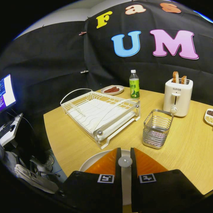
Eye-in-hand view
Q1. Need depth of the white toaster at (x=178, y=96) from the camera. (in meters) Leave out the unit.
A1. 0.287

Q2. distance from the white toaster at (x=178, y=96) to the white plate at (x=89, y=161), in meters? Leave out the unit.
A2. 0.386

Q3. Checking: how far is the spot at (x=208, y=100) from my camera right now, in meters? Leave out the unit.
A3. 0.391

